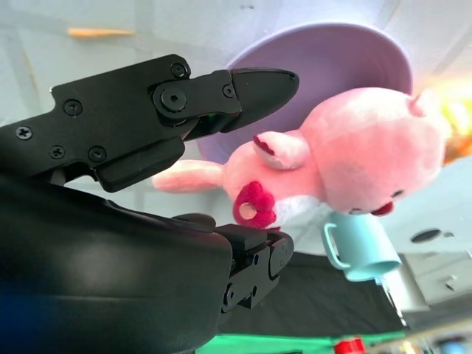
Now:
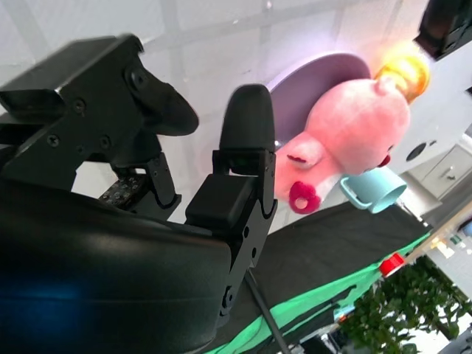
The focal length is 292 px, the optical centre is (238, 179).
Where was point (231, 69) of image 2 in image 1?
out of view
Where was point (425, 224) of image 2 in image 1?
[404, 323]
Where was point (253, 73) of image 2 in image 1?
[257, 13]
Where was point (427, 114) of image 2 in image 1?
[456, 196]
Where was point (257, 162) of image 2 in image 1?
moved
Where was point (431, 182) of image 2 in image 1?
[426, 282]
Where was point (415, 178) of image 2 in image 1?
[411, 271]
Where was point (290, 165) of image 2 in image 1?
[256, 156]
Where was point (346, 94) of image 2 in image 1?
[368, 96]
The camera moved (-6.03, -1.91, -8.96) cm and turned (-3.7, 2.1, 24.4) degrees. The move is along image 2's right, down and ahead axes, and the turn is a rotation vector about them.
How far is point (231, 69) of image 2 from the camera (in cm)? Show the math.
In image 1: out of view, so can't triangulate
Depth by eye ~ 26.6 cm
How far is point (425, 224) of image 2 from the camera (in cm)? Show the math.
In image 1: (404, 323)
Lens distortion: small
With the camera's turn undone = (404, 323) rotated by (3.7, -2.1, -24.4) degrees = (426, 223)
Shift in x = 426 - 425 = 1 px, too small to triangulate
Depth by eye ~ 103.5 cm
